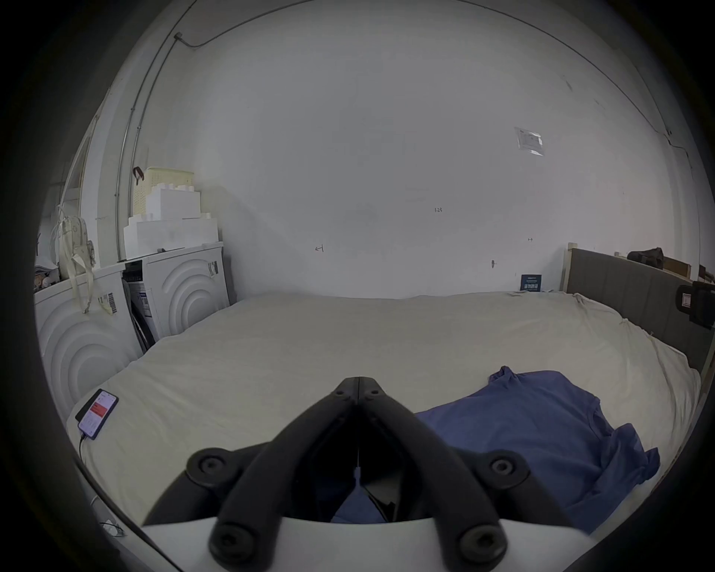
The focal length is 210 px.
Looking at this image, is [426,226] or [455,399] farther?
[426,226]

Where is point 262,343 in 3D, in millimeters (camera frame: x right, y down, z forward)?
(-308, 184, 623)

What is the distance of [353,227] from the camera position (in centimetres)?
109.6

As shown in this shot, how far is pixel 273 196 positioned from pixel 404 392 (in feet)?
3.864

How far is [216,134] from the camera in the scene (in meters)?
1.007

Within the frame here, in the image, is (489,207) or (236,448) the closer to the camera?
(236,448)

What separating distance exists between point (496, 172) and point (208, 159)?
1.859 m

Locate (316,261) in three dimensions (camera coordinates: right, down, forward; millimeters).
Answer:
(-235, -144, 1166)

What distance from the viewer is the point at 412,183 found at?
39.35 inches

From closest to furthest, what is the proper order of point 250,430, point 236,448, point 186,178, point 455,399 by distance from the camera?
point 236,448 < point 250,430 < point 455,399 < point 186,178

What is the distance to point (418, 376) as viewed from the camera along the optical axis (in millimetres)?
467

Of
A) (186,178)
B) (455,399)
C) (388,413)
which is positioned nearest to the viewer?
(388,413)

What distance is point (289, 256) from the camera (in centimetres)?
117.8

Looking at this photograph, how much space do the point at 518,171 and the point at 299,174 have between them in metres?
1.283

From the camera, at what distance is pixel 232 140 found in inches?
40.01

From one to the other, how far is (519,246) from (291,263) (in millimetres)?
1363

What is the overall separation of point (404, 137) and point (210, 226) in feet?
4.024

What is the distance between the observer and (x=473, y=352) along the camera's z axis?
21.05 inches

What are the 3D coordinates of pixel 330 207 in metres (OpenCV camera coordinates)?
(-0.149, -0.429, 1.081)

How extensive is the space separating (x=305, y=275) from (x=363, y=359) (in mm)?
763

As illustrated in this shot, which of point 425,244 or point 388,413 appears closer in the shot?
point 388,413

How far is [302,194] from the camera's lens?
1078 mm

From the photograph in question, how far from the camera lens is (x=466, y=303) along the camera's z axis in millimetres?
935
